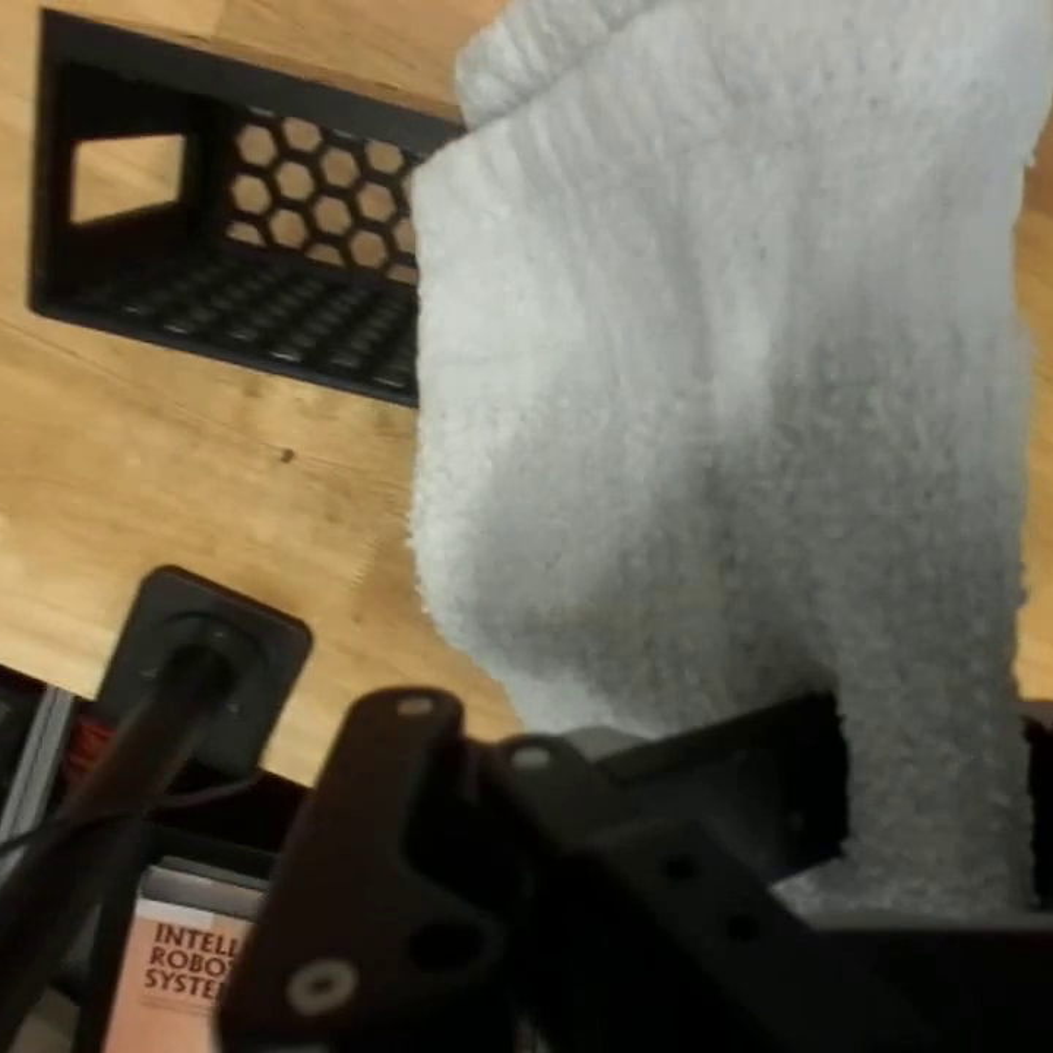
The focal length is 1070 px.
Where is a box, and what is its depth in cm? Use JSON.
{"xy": [135, 73], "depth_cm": 26.0}
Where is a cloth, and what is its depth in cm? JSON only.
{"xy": [720, 367], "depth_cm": 15.9}
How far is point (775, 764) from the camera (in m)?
0.125
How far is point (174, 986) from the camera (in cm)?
97.1
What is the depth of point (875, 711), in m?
0.135
